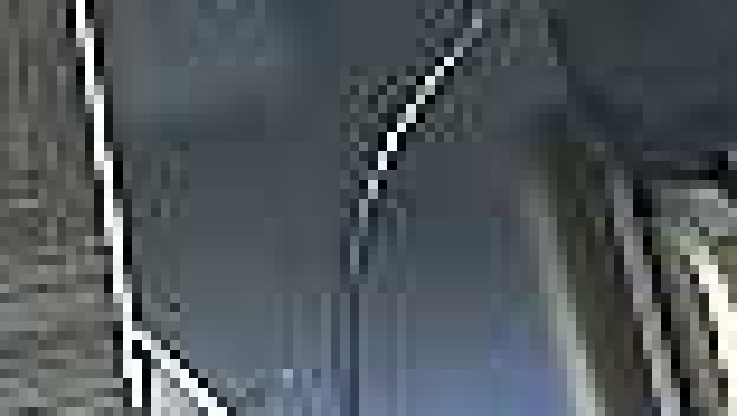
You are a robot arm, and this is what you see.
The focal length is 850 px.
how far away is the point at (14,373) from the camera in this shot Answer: 0.699 m
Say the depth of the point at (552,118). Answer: 0.430 m
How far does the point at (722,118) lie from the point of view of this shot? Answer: 0.461 m
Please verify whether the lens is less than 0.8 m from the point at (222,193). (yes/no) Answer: yes
